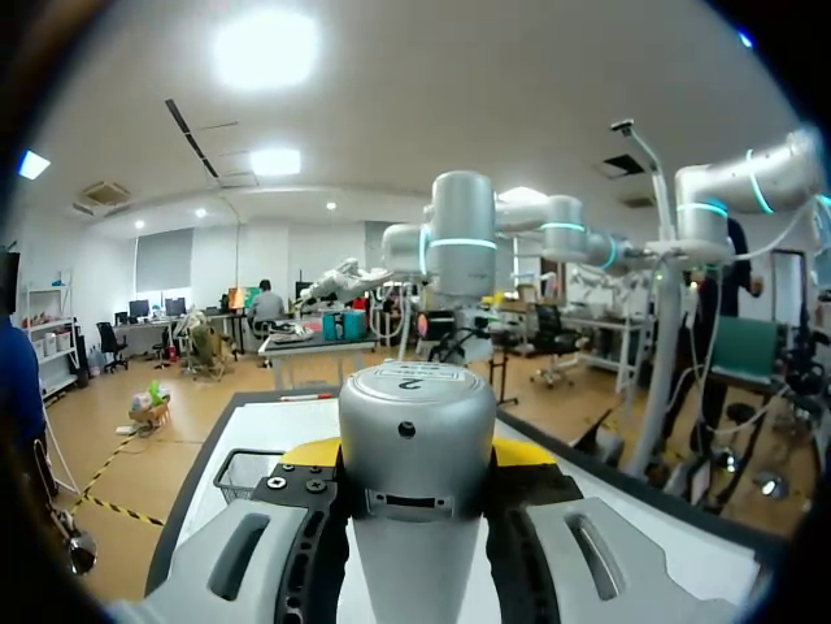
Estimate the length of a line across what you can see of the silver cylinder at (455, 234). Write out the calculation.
Actual size ≈ 9.1 cm
Endpoints: (431, 233), (493, 236)
Size in the image = √((493 - 431)² + (236 - 233)²) = 62 px
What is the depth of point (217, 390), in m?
2.451
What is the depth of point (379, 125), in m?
2.115
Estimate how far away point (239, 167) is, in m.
2.394
